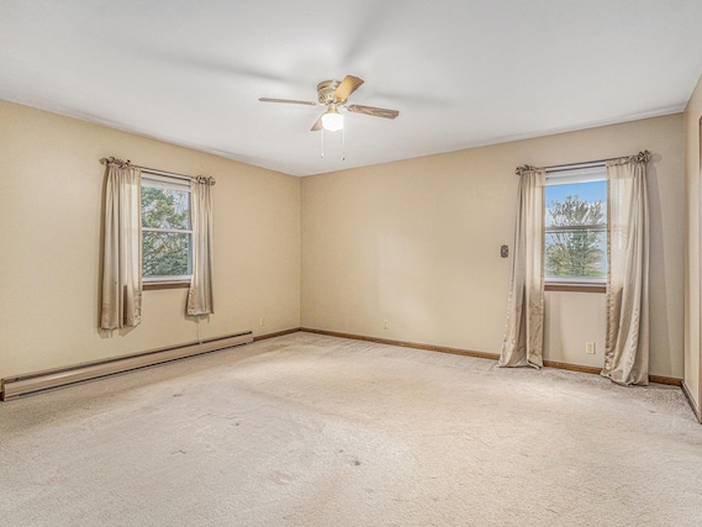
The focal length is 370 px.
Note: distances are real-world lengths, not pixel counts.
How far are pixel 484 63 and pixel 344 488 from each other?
2.87m

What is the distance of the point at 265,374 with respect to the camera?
13.0 ft

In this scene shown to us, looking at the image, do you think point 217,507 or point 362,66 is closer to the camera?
point 217,507

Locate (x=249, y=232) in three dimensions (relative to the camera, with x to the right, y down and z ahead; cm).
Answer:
(-148, -45, 551)

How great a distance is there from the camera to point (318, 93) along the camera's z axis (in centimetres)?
299

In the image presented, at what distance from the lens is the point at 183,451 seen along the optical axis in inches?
93.9

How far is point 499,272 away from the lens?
440 cm

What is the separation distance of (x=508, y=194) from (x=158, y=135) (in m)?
4.06

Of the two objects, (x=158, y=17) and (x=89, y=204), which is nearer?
(x=158, y=17)

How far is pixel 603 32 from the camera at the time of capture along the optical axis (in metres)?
2.24

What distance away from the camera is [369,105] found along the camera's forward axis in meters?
3.42

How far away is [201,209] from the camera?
15.7 ft

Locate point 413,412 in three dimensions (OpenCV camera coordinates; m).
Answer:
(0.50, 1.18, 2.93)

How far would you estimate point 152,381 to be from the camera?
374 centimetres

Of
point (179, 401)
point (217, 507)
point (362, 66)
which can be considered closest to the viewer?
point (217, 507)

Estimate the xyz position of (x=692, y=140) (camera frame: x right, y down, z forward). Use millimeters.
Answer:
(2844, -1026, 3000)

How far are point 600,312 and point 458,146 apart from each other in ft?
8.05

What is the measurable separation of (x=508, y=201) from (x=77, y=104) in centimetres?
445

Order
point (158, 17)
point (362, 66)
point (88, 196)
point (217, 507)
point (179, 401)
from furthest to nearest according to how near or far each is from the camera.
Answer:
point (88, 196), point (179, 401), point (362, 66), point (158, 17), point (217, 507)

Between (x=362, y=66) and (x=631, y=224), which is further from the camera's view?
(x=631, y=224)

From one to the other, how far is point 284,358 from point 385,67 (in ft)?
11.2

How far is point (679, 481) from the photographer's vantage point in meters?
1.96

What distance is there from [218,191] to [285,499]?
4120 millimetres
